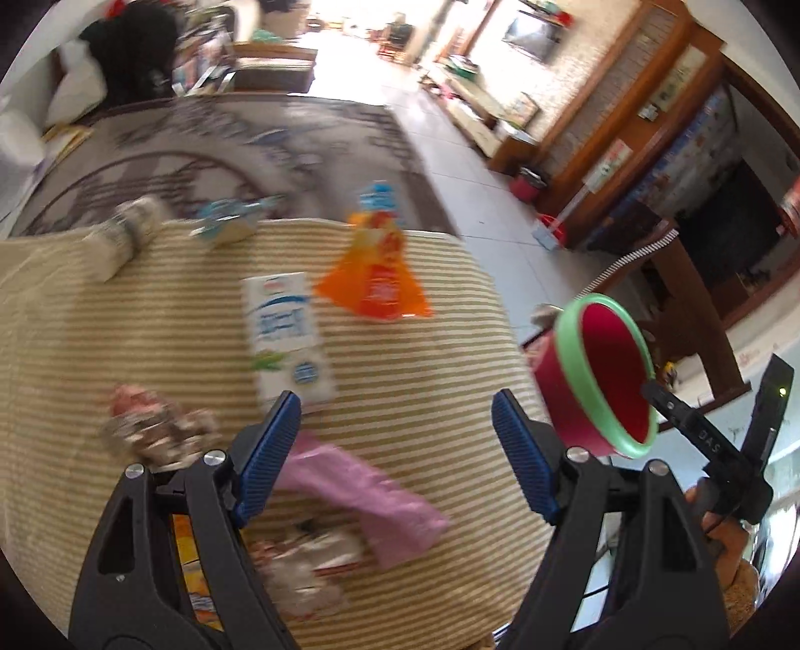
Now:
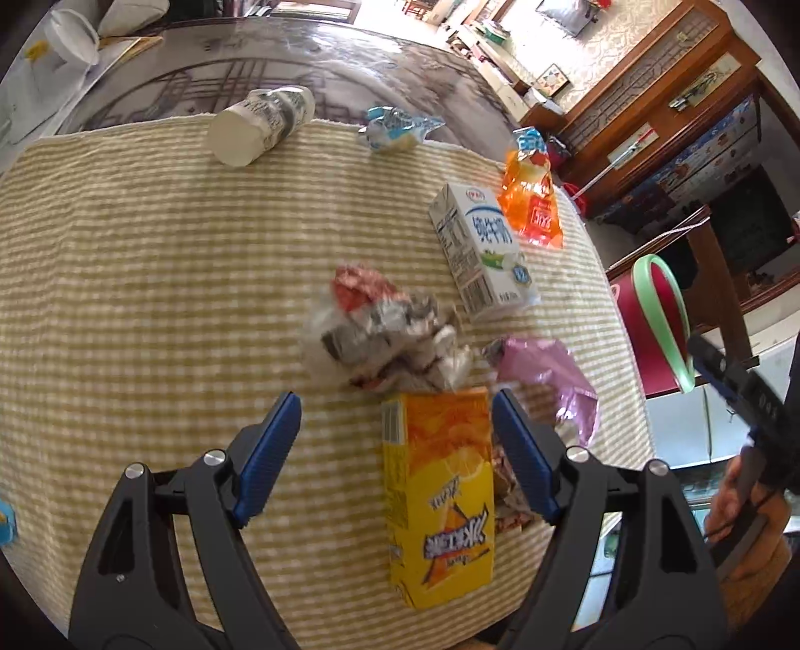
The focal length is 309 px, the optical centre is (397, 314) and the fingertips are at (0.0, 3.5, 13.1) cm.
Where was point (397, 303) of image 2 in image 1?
[138, 415]
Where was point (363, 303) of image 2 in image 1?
[119, 413]
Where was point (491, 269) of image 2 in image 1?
[265, 371]
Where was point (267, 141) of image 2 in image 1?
[118, 258]
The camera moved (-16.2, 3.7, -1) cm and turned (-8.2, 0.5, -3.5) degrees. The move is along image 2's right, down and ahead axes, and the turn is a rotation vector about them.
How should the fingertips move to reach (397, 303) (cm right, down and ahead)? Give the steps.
In image 1: (138, 415)
Lens distortion: too large to triangulate
Depth ≈ 14.3 cm
Right of the camera = (x - centre x) × depth / focal length = (397 - 397) × 14.3 / 309 = 0.0 cm
Down from the camera = (y - centre y) × depth / focal length = (303 - 314) × 14.3 / 309 = -0.5 cm
From the fingertips = (right, down, depth) - fingertips = (0.0, -0.5, 14.3) - (0.0, 3.5, 13.1) = (0.0, -4.0, 1.2) cm
If I closed now, would that point be between the fingertips? no
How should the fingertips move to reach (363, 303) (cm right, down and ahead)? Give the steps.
In image 1: (119, 413)
Lens distortion: too large to triangulate
Depth ≈ 13.9 cm
Right of the camera = (x - centre x) × depth / focal length = (363 - 397) × 13.9 / 309 = -1.5 cm
Down from the camera = (y - centre y) × depth / focal length = (303 - 314) × 13.9 / 309 = -0.5 cm
From the fingertips = (right, down, depth) - fingertips = (-1.5, -0.5, 13.9) - (0.0, 3.5, 13.1) = (-1.5, -4.0, 0.8) cm
If I closed now, would that point be between the fingertips? no
